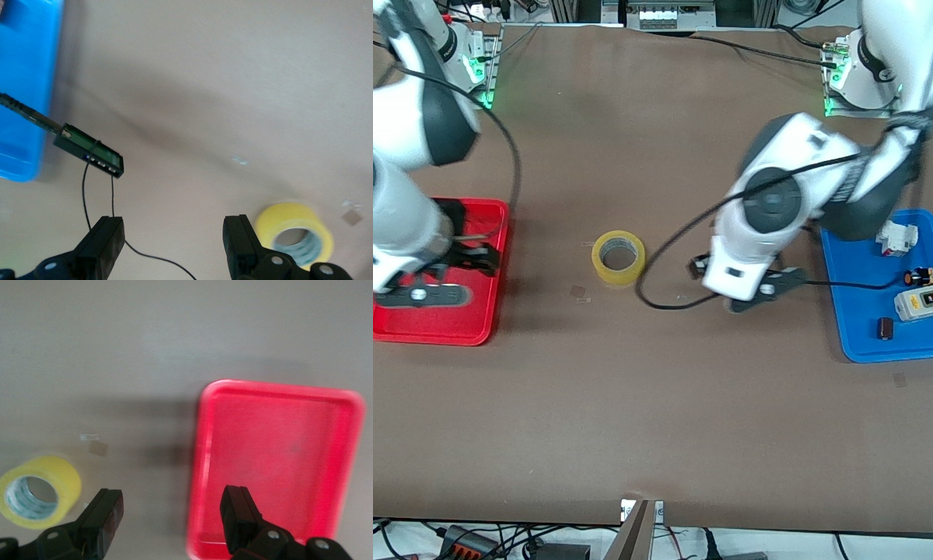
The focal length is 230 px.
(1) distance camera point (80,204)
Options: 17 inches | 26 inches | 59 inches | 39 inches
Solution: 17 inches
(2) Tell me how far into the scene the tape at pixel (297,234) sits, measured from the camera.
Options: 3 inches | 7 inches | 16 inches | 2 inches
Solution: 16 inches
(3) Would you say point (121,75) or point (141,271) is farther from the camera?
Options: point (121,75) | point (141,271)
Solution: point (141,271)
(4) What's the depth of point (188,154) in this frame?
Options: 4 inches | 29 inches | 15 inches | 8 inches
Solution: 15 inches
